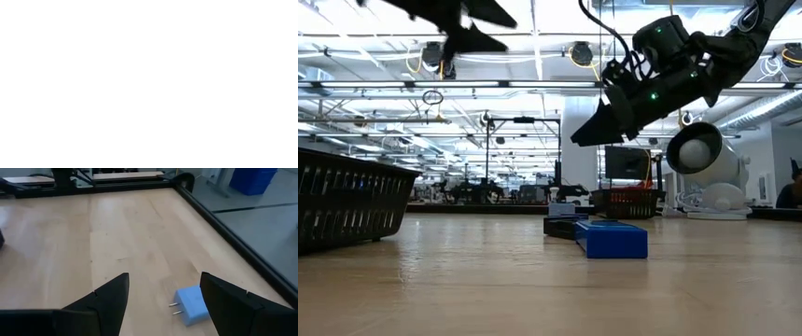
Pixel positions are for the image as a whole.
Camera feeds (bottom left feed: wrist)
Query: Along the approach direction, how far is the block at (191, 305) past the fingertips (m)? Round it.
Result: 0.07 meters
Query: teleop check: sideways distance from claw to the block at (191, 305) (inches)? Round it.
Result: right: 2 inches
